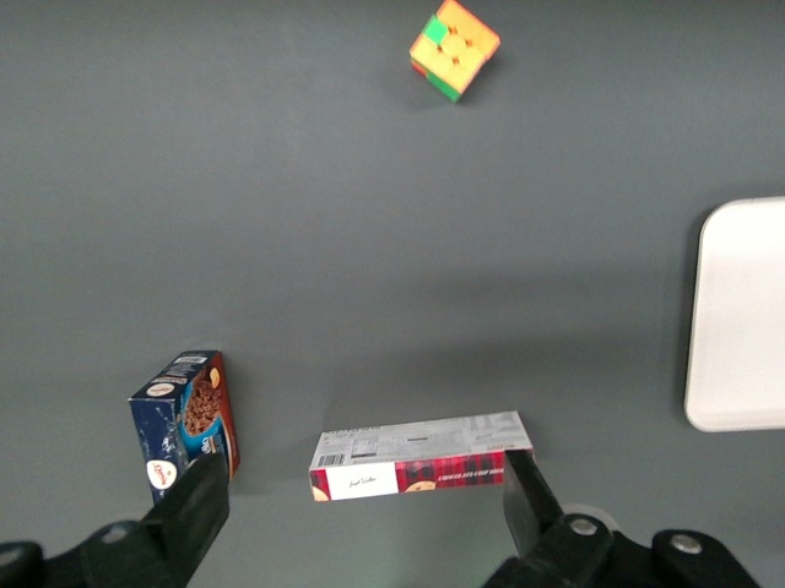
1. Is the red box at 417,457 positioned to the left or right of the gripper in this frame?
right
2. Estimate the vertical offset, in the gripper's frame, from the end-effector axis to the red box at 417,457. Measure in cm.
16.6 centimetres down
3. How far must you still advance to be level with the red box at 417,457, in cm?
31.1 centimetres
